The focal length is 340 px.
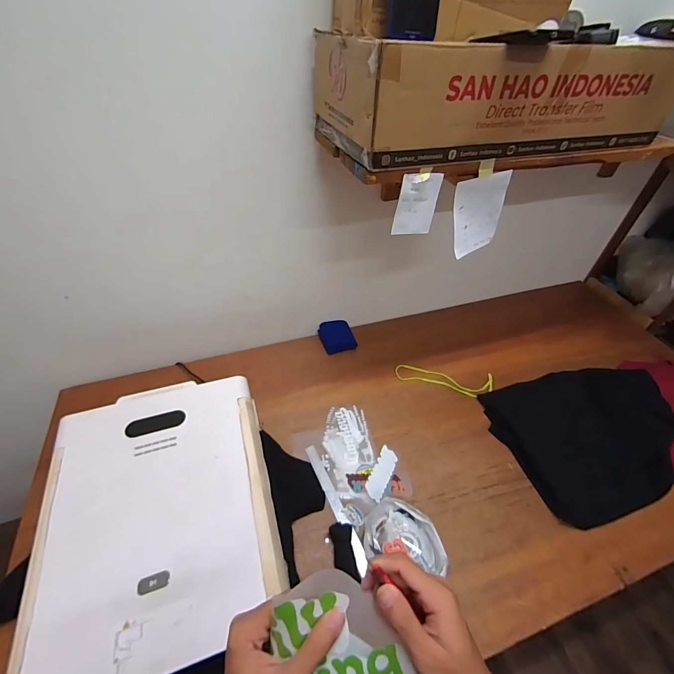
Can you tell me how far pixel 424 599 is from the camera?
11.32 inches

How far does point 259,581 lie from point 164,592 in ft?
0.501

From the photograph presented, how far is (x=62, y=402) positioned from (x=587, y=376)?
1.554 meters

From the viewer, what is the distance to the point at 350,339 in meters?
1.171

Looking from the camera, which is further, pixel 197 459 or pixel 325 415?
pixel 325 415

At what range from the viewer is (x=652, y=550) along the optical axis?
780 mm

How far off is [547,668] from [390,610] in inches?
58.41

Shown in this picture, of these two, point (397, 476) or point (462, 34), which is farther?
point (397, 476)

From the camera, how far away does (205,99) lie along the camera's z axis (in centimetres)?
87.6

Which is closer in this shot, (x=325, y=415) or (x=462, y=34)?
(x=462, y=34)

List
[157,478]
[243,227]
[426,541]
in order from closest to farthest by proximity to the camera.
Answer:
[157,478]
[426,541]
[243,227]

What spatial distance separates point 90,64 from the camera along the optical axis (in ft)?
2.334

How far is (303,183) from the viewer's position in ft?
3.396

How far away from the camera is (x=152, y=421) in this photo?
2.489 feet

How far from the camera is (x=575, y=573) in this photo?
2.406 ft

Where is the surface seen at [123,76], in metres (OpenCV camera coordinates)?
(-0.475, -0.580, 0.755)

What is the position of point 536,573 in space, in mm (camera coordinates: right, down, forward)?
(435, 515, 737)

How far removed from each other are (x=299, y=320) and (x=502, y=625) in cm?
95.4

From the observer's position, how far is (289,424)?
95.2cm

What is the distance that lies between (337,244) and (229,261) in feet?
1.174

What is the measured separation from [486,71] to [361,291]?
2.497 ft

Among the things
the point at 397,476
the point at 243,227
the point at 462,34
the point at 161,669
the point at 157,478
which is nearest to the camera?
the point at 161,669

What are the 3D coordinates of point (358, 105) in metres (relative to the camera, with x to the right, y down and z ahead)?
(0.034, -0.355, 0.520)
